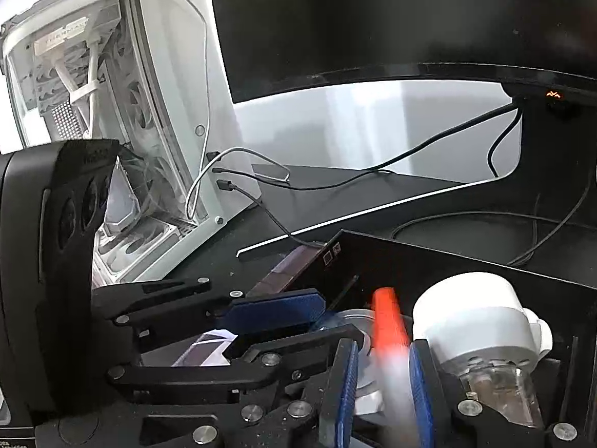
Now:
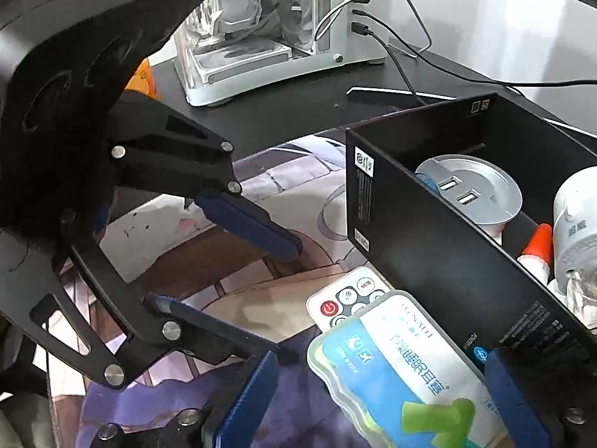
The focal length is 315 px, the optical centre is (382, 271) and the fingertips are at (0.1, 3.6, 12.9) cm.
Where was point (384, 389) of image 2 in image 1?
out of view
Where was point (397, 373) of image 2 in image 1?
out of view
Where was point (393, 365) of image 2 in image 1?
out of view
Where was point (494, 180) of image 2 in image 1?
[365, 326]
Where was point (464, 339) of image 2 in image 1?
out of view
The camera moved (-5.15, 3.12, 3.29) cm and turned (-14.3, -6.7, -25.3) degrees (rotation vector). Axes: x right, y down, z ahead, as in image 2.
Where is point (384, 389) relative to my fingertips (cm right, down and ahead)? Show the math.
Match in image 1: out of view, so can't triangulate
Depth ≈ 11.1 cm
Right of the camera = (x − centre x) × depth ÷ focal length = (384 − 382) × 11.1 ÷ 315 = 0.1 cm
Down from the camera = (y − centre y) × depth ÷ focal length = (389 − 271) × 11.1 ÷ 315 = 4.2 cm
Offset = (right, down, depth) − fingertips = (0.1, 4.2, 11.1) − (0.1, 3.6, 12.9) = (0.0, 0.6, -1.8) cm
Would closing now pinch that exact spot? yes
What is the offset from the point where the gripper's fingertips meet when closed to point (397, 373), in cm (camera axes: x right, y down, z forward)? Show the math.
Match in image 1: out of view, so can't triangulate
Depth ≈ 11.4 cm
Right of the camera = (x − centre x) × depth ÷ focal length = (397 − 382) × 11.4 ÷ 315 = 0.5 cm
Down from the camera = (y − centre y) × depth ÷ focal length = (373 − 271) × 11.4 ÷ 315 = 3.7 cm
Offset = (right, down, depth) − fingertips = (0.5, 3.7, 11.4) − (0.1, 3.6, 12.9) = (0.4, 0.1, -1.5) cm
Would closing now pinch that exact spot? yes
